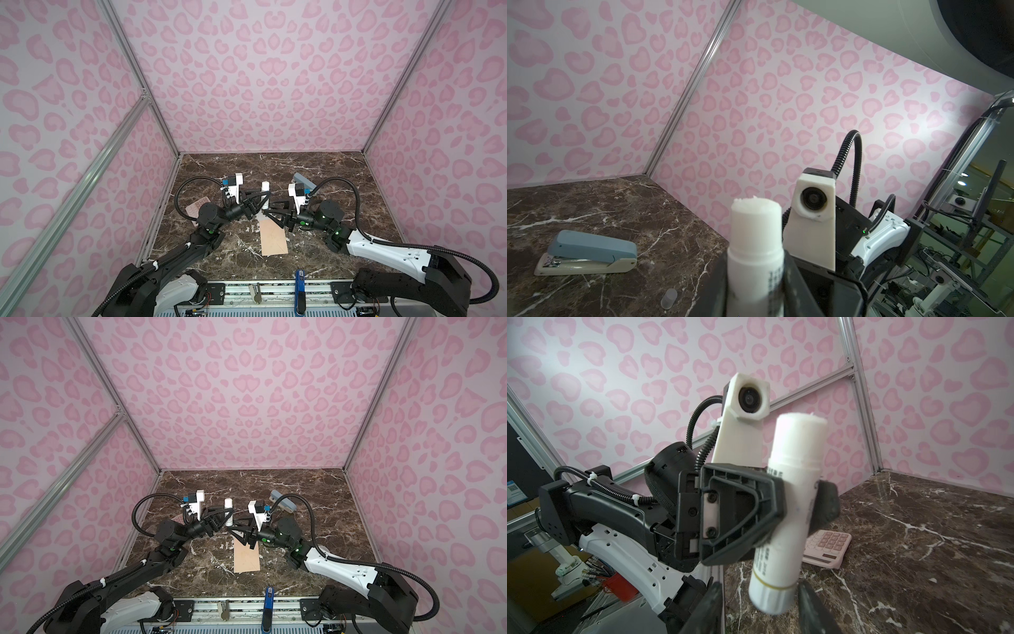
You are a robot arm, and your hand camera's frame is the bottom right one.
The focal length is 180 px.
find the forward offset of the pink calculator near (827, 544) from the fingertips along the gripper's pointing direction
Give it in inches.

11.0

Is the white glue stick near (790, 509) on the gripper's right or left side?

right

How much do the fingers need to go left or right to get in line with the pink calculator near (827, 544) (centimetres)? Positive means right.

+18.7

